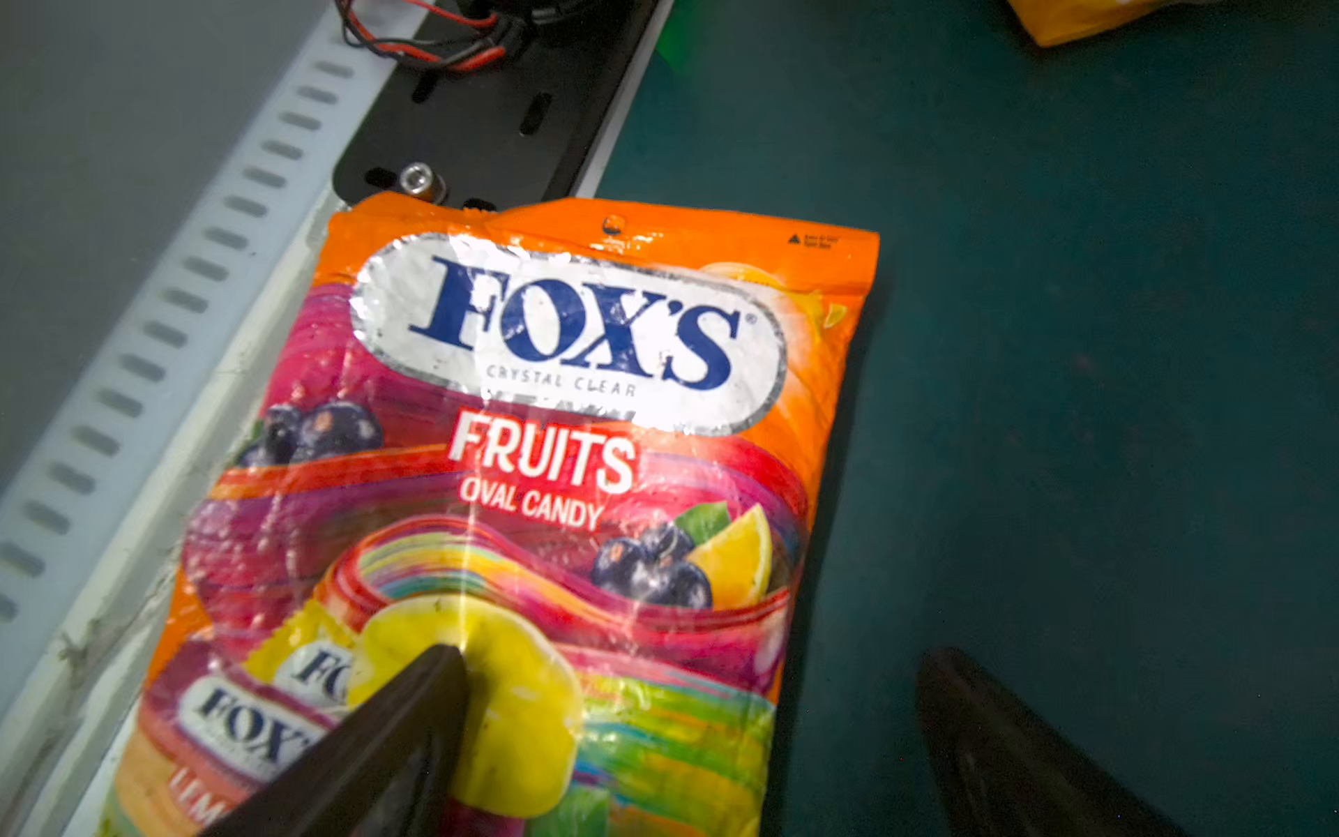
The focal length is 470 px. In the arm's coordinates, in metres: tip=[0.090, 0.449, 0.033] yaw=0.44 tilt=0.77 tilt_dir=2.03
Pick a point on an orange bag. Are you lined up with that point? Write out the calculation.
Orange bag: pixel (523, 475)
Going straight down, the gripper lands at: (683, 677)
Offset right in the picture ≈ -0.034 m
Offset up in the picture ≈ 0.037 m
Picture right, in the arm's axes = (cos(yaw), sin(yaw)) = (cos(0.44), sin(0.44)) = (0.905, 0.426)
Picture up, in the arm's axes = (-sin(yaw), cos(yaw)) = (-0.426, 0.905)
Move = offset right × picture right + offset up × picture up = -0.034 × (0.905, 0.426) + 0.037 × (-0.426, 0.905) = (-0.047, 0.019) m
New position = tip + move = (0.090, 0.449) + (-0.047, 0.019) = (0.043, 0.468) m
Distance to move = √((-0.047)² + 0.019²) = 0.051 m
Lined up (within 0.02 m)? 0.051 ≥ 0.02, so no
